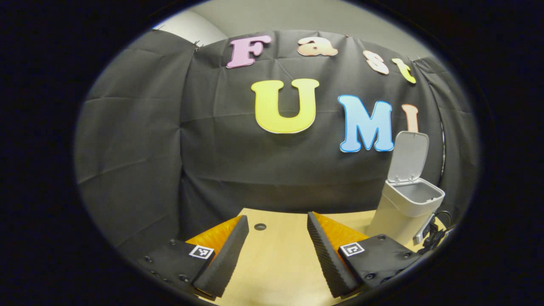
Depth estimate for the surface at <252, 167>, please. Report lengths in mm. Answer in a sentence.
From the lens, the surface at <252, 167> is about 603 millimeters away.

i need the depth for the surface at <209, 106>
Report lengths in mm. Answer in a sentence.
The distance from the camera to the surface at <209, 106> is 603 millimeters.

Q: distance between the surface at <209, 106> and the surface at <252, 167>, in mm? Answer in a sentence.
Measured point to point, the surface at <209, 106> and the surface at <252, 167> are 425 millimeters apart.

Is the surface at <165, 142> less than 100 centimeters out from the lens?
yes

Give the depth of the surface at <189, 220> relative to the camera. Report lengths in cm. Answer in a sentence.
The surface at <189, 220> is at a depth of 72.1 centimeters.

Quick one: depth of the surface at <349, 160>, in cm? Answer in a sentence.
The distance from the camera to the surface at <349, 160> is 52.8 centimeters.

